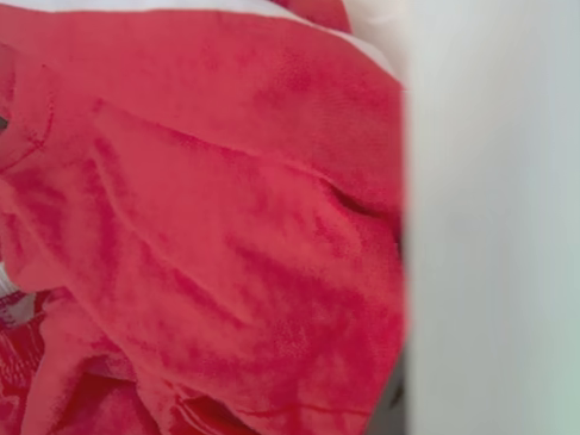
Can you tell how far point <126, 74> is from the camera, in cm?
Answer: Point <126, 74> sits about 22.8cm away.
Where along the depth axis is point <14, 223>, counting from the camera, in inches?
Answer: I'd say 10.7in.
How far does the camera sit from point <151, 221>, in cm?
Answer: Its depth is about 24.6cm.
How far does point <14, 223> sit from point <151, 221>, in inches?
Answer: That's roughly 2.5in.
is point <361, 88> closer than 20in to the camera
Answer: Yes
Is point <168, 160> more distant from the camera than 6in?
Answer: Yes
